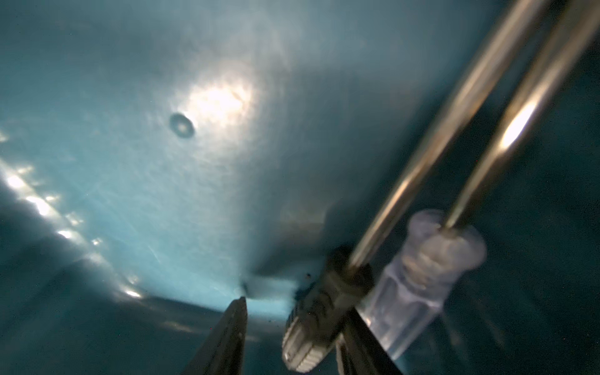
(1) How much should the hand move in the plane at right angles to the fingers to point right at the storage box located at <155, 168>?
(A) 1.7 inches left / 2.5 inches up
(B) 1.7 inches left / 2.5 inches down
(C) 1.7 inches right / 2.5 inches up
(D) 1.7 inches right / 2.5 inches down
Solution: A
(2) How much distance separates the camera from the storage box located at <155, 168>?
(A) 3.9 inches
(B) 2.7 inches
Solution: B
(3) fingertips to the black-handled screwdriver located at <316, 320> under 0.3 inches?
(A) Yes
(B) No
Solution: B
